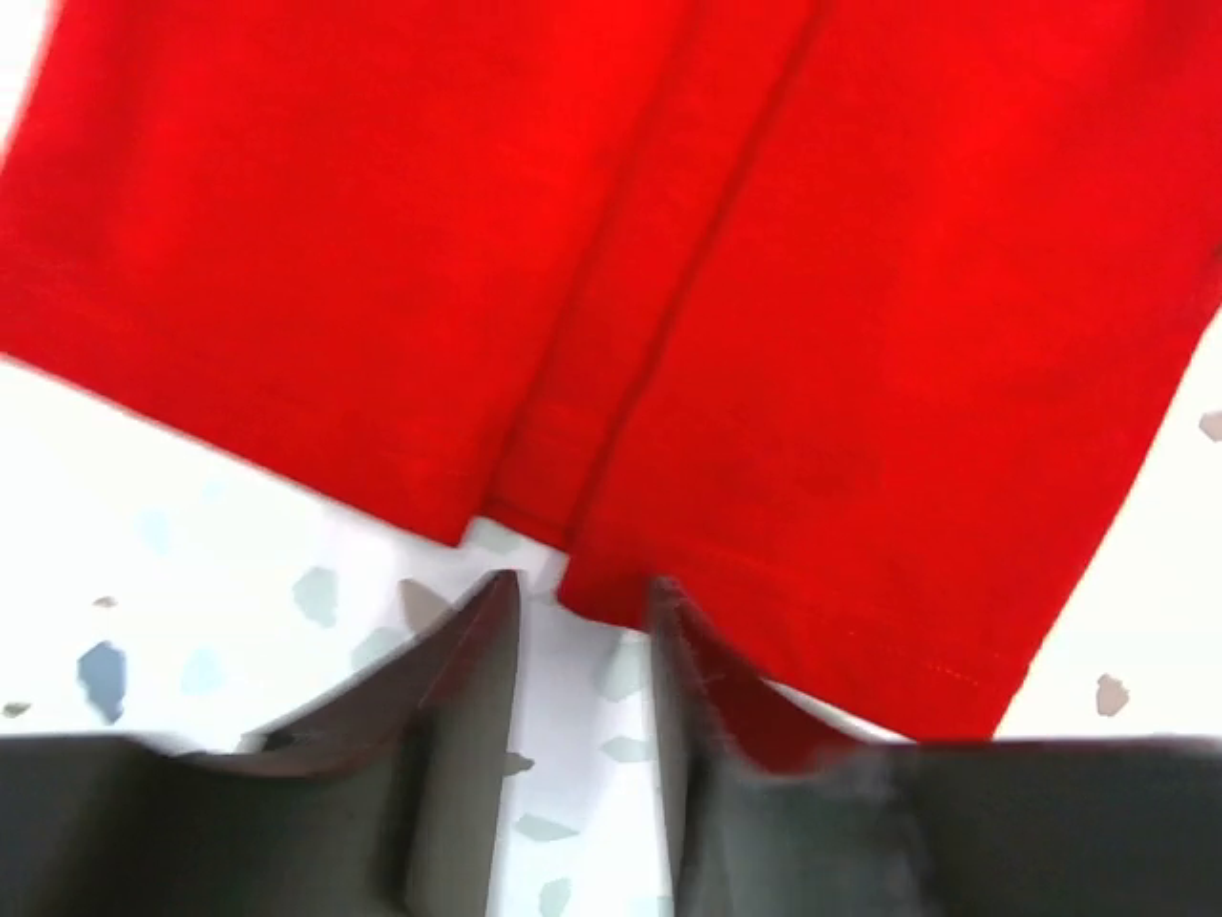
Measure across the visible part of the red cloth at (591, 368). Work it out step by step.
True span ~ 24.1 cm
Edges: (42, 368), (1182, 368)
Span in pixels = 1182 - 42 = 1140 px
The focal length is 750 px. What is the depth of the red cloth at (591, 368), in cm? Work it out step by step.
Distance from the camera = focal length * true span / span in pixels = 750 * 24.1 / 1140 = 15.9 cm
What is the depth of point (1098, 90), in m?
0.15
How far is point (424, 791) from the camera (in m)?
0.07
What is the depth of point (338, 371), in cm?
15.3
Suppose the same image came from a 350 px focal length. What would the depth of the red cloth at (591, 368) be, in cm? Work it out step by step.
Distance from the camera = focal length * true span / span in pixels = 350 * 24.1 / 1140 = 7.4 cm
